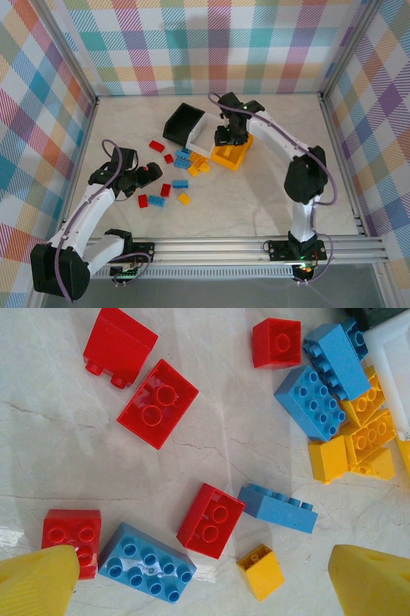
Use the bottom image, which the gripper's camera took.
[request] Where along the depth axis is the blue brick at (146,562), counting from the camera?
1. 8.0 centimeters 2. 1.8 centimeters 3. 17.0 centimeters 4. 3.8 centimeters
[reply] 3
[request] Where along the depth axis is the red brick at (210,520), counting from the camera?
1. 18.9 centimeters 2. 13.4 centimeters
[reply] 1
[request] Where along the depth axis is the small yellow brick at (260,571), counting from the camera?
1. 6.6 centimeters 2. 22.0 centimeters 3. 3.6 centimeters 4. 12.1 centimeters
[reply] 2
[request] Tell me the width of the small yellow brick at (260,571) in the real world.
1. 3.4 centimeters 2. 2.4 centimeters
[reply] 1
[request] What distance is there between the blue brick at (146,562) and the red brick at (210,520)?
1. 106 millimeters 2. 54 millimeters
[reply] 2
